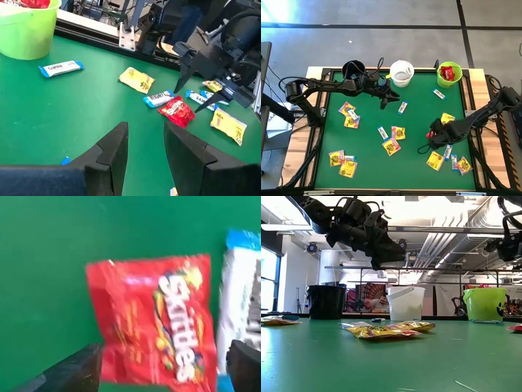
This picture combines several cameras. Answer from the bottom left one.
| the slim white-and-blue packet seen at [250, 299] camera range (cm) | 13 |
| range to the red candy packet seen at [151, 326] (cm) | 13 |
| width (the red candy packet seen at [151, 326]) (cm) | 6 |
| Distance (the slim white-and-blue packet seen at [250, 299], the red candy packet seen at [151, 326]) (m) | 0.06 |
